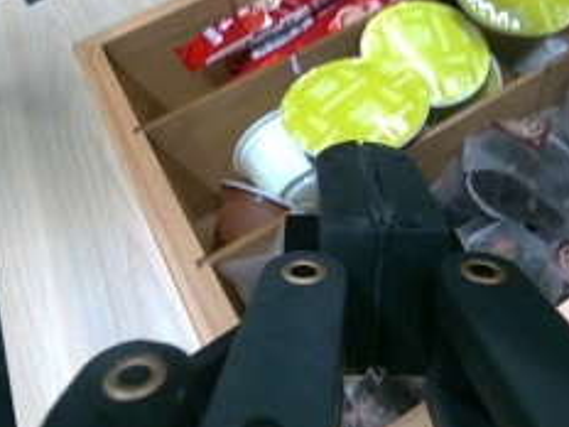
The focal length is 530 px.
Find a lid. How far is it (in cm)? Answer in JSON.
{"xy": [359, 99], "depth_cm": 18.9}
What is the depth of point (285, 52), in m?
0.23
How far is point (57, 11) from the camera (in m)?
0.42
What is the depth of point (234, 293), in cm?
16.4
